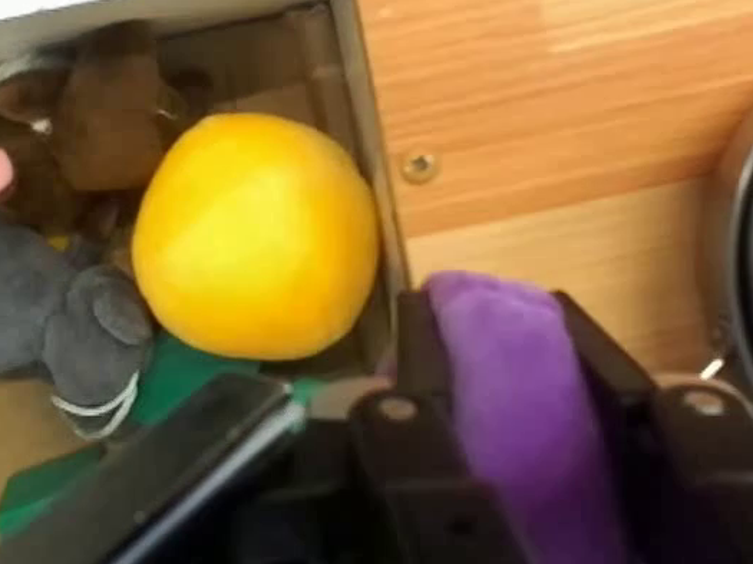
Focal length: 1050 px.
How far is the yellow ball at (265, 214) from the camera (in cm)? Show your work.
Actual size ≈ 6.1 cm
Edges: (224, 354), (293, 122)
Apparent size = √((293 − 224)² + (354 − 122)²) = 242 px
Distance = focal length × actual size / apparent size = 1050 × 6.1 / 242 = 26.5 cm
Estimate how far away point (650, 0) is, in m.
0.22
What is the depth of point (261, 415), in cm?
12.1
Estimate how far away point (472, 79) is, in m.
0.22
